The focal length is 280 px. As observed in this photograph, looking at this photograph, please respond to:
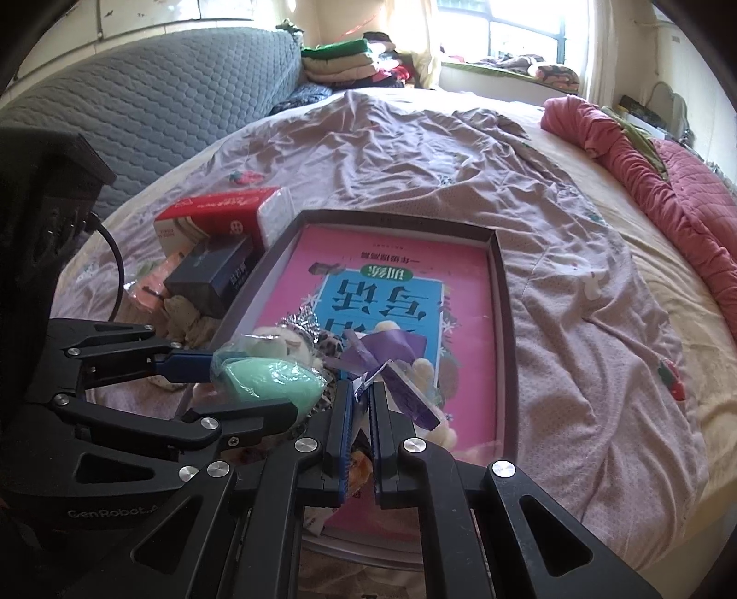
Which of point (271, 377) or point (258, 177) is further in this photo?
point (258, 177)

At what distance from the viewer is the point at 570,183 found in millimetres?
438

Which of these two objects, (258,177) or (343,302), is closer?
(343,302)

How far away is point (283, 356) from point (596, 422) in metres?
0.244

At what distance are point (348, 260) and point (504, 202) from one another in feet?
0.877

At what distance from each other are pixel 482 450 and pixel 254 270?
24.5 cm

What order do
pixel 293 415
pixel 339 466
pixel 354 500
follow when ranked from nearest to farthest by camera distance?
1. pixel 339 466
2. pixel 293 415
3. pixel 354 500

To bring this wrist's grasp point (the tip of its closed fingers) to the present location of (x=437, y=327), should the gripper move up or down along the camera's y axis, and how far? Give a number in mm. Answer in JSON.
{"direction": "up", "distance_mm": 26}

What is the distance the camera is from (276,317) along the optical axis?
0.838 ft

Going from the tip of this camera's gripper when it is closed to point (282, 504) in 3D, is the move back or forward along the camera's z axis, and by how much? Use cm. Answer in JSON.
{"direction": "back", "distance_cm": 7.4}

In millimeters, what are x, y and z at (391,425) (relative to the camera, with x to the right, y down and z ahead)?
(10, 38, 94)

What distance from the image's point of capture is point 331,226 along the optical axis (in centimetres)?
32.3

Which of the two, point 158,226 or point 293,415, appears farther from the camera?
point 158,226

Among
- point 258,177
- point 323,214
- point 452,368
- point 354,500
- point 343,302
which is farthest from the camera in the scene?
point 258,177

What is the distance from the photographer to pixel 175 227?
277mm

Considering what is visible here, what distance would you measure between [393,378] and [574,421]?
162mm

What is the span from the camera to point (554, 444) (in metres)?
0.162

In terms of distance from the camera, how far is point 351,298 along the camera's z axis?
264 millimetres

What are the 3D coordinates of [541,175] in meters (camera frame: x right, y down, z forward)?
(0.374, -0.294, 0.457)

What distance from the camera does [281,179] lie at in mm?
471

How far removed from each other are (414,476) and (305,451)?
0.033 m

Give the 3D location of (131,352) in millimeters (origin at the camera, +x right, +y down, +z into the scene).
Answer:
(-118, 19, 108)

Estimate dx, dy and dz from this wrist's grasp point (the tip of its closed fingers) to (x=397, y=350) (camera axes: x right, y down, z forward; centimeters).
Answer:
(2.0, -1.5, 4.5)

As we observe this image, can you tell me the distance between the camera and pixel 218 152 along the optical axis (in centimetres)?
57.8

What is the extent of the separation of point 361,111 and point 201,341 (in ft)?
2.331

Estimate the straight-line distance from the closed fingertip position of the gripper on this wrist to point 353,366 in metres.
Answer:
0.038

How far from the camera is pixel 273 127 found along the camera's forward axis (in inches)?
24.64
